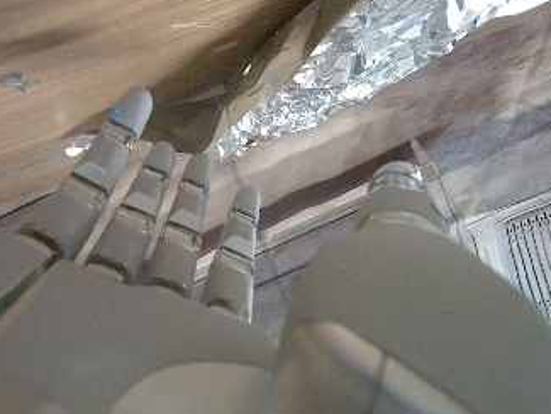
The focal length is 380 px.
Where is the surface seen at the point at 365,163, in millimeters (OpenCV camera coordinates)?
(148, -71, 718)

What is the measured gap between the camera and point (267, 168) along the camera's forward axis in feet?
2.26

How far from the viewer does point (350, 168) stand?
71.5 cm

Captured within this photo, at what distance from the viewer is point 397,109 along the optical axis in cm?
73.4

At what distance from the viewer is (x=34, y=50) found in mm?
154

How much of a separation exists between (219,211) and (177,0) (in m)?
0.51

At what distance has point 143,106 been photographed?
0.492 feet

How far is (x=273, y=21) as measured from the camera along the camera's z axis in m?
0.25

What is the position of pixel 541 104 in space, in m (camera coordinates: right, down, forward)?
(0.450, -0.168, 0.785)

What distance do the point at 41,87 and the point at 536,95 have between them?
836 mm

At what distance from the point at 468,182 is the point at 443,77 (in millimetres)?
179

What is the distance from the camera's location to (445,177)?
734 millimetres

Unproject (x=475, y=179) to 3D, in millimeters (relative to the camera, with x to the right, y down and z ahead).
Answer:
(329, -46, 745)

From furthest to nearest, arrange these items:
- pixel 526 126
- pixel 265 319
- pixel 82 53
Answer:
pixel 526 126 > pixel 265 319 > pixel 82 53

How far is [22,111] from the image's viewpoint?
21.4 cm

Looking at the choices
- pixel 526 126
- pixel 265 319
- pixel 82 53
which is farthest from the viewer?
pixel 526 126

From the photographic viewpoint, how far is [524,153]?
76.6 centimetres

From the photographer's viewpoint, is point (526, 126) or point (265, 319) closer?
point (265, 319)

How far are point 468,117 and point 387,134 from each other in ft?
0.47

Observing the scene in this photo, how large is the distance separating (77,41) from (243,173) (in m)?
0.52

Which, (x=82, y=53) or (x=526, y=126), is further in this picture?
(x=526, y=126)

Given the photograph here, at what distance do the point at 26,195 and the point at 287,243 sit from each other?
0.45 m
